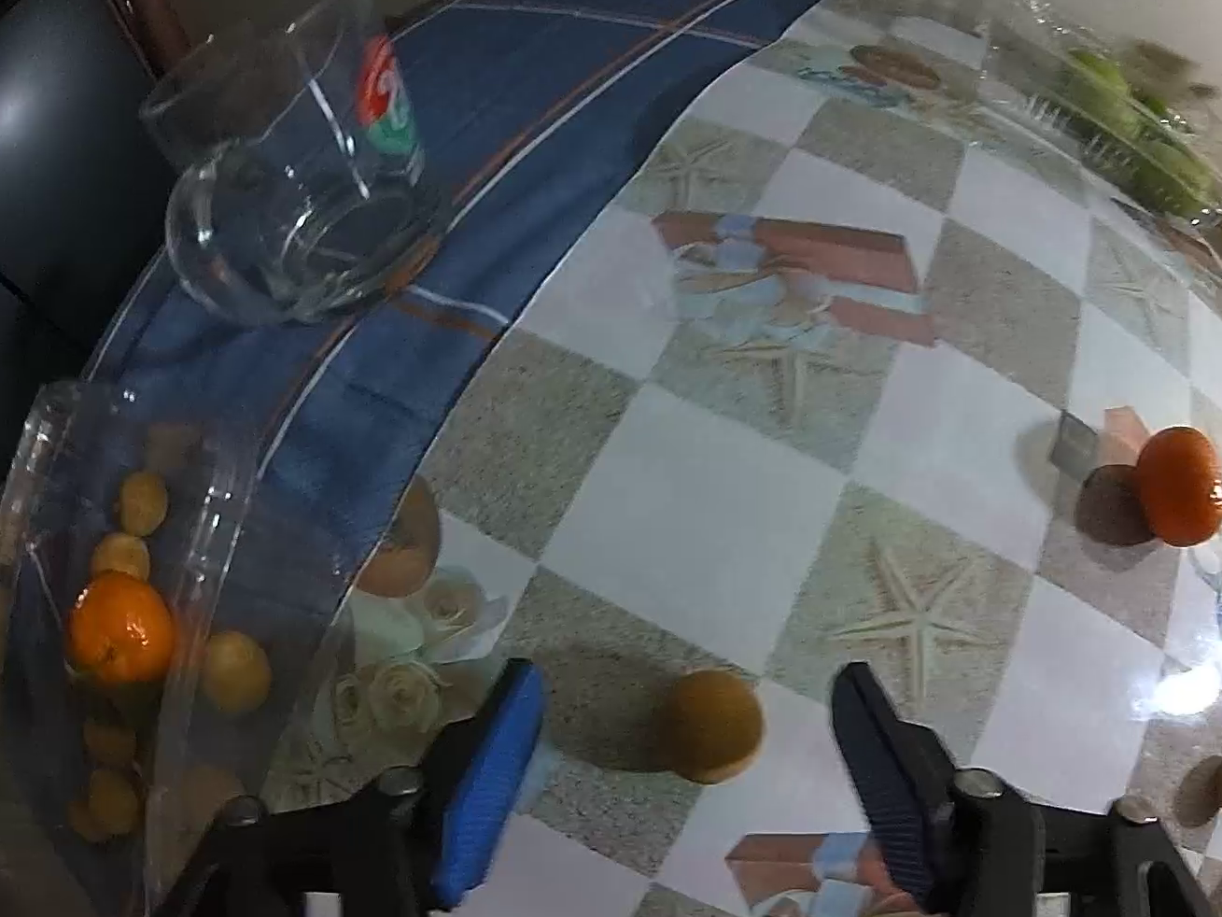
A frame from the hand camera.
Prompt: Please tell me the depth of the small brown fruit at 708,726 as seen from the camera. A rough figure will do. Write numbers in words.
Response: Twelve centimetres.

Prompt: Quick check: the small brown fruit at 708,726 wider than 1.4 centimetres? (yes/no)
Response: Yes.

